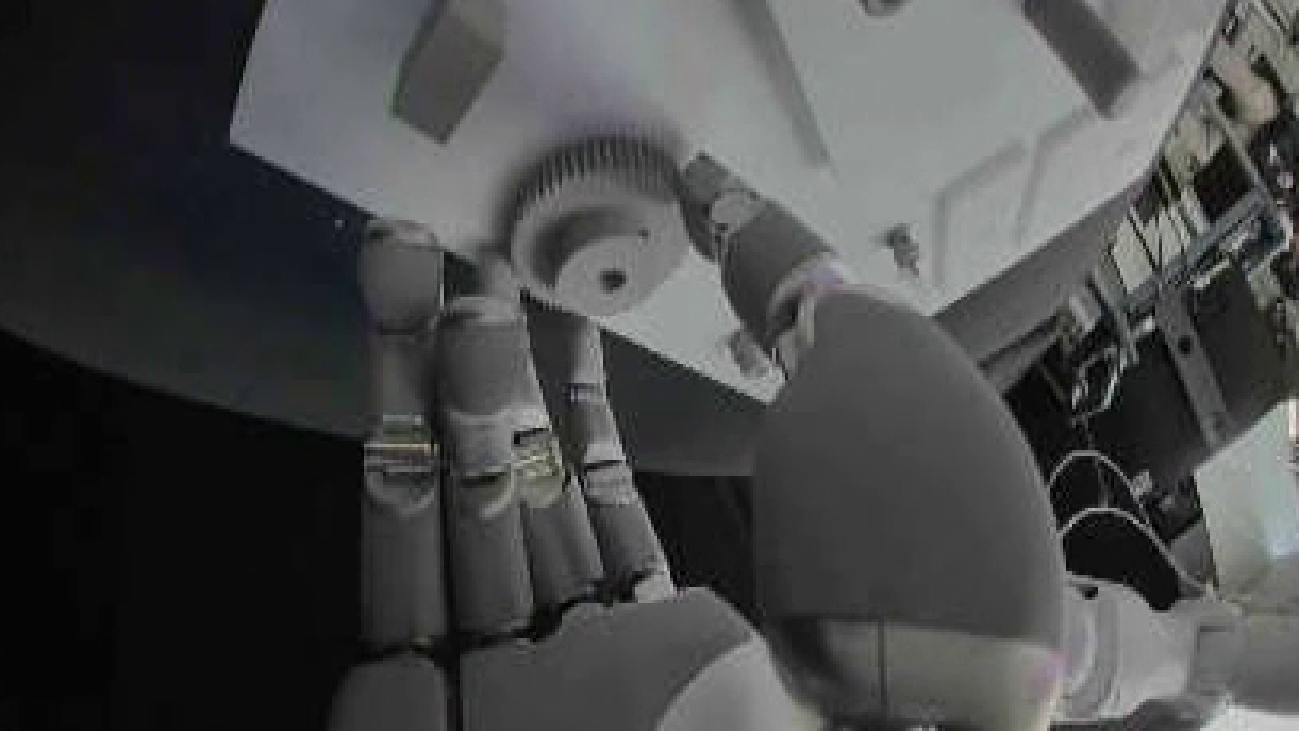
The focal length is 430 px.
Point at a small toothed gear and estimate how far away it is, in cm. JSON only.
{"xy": [595, 228], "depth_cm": 11.3}
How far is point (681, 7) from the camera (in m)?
0.09
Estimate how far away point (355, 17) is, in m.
0.06
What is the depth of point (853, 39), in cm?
9.0
